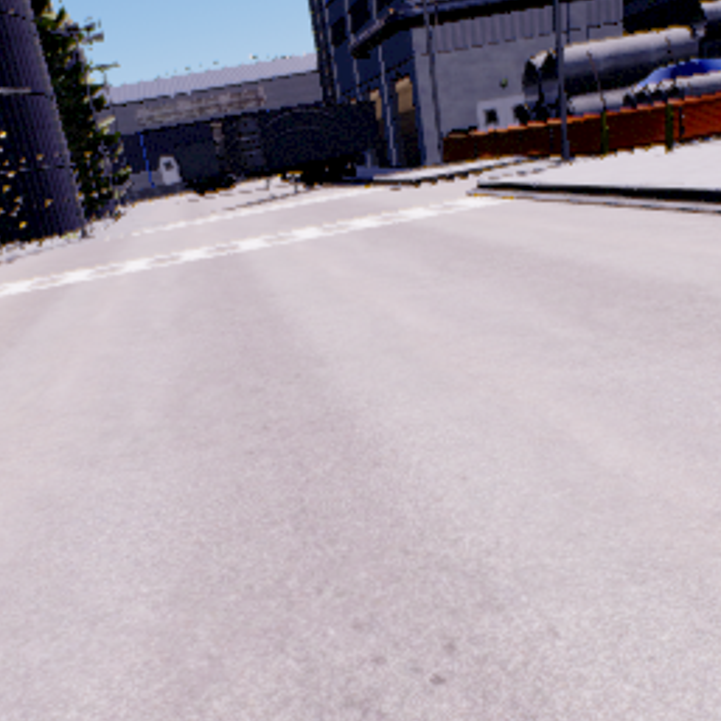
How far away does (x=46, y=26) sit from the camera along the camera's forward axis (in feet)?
174

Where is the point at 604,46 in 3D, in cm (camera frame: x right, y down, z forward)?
(924, -1153, 3706)

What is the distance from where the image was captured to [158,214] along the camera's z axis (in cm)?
5117

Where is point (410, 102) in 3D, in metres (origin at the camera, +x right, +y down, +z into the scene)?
(2.66, -13.39, 51.77)

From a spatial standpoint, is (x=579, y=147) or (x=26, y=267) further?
(x=579, y=147)

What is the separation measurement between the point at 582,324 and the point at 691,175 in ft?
35.0

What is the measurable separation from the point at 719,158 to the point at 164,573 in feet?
62.2

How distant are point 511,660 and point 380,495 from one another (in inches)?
75.1

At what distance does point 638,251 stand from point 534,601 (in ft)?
29.7

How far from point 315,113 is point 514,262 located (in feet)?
119

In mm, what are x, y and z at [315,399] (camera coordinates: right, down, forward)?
(-363, 353, 7243)

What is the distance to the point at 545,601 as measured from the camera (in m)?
3.55

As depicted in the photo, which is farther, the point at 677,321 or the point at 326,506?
the point at 677,321

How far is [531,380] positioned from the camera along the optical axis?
268 inches

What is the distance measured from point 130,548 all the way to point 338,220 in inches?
829

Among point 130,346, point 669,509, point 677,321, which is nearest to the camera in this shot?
point 669,509

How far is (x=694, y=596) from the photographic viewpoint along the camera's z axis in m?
3.42

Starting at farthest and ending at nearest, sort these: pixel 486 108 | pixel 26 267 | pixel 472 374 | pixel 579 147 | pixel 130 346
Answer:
1. pixel 486 108
2. pixel 579 147
3. pixel 26 267
4. pixel 130 346
5. pixel 472 374

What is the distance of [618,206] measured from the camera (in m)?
17.1

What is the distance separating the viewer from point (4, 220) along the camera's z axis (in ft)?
130

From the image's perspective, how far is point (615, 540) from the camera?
13.1 ft

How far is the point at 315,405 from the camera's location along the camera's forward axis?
7.08 m

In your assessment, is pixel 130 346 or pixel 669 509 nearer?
pixel 669 509
